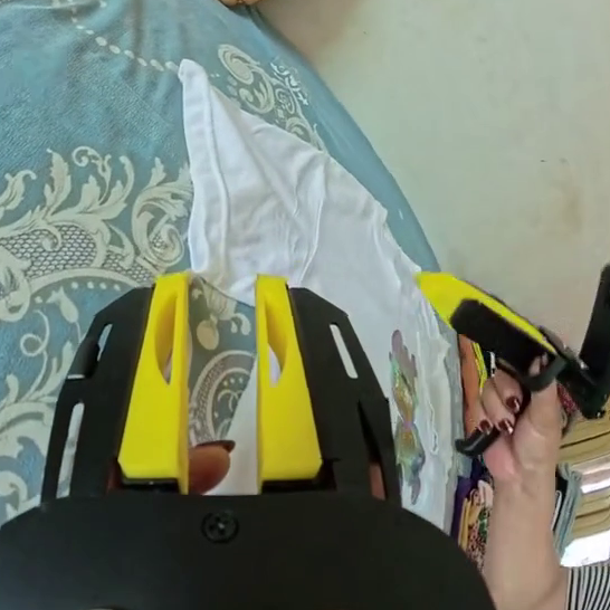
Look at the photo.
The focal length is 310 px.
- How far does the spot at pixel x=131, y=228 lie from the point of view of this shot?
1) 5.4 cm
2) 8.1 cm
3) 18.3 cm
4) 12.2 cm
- 3
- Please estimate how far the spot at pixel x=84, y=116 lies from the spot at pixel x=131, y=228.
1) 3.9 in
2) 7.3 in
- 1
